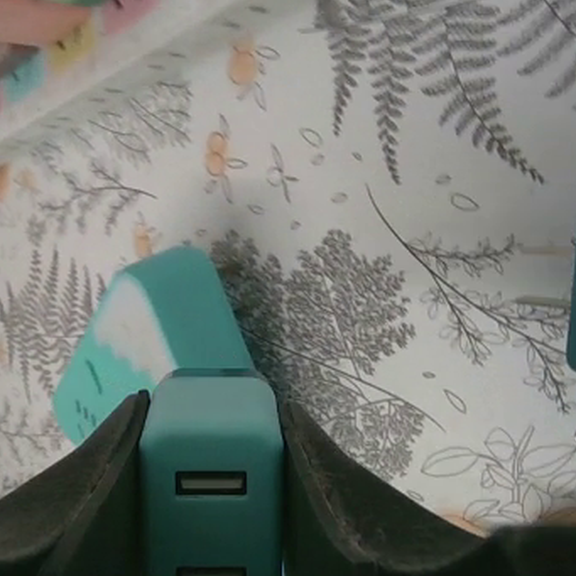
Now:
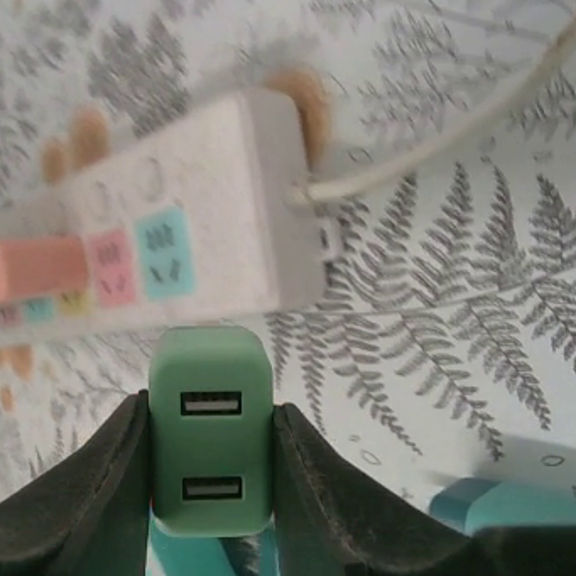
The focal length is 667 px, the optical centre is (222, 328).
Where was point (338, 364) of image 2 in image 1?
[429, 80]
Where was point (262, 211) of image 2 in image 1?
out of view
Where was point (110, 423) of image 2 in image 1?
on the gripper
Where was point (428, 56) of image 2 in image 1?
out of view
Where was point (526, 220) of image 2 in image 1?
out of view
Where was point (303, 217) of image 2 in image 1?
out of view
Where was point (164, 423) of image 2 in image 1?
moved
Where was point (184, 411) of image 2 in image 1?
moved
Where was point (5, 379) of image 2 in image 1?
out of view
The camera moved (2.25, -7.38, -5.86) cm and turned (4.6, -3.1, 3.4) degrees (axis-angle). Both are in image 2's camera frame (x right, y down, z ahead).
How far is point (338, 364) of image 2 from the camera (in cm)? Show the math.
Match in image 1: (429, 80)
Lens distortion: small
Corrected for the turn = (429, 80) rotated by (-4.6, 3.1, -3.4) degrees = (450, 123)
Disparity in y = 123 - 364 = -241 px
Pixels from centre = 123 - 328 = -205 px
Depth = (focal length * move down - pixels from centre * move ahead) / disparity = (667 * (-7.38) - (-205) * (-5.86)) / (-241) = (-4922.46 - 1201.3) / (-241) = -6123.76 / (-241) = 25.4 cm
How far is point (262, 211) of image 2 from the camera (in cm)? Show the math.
Match in image 1: out of view, so can't triangulate
Depth: about 22.9 cm
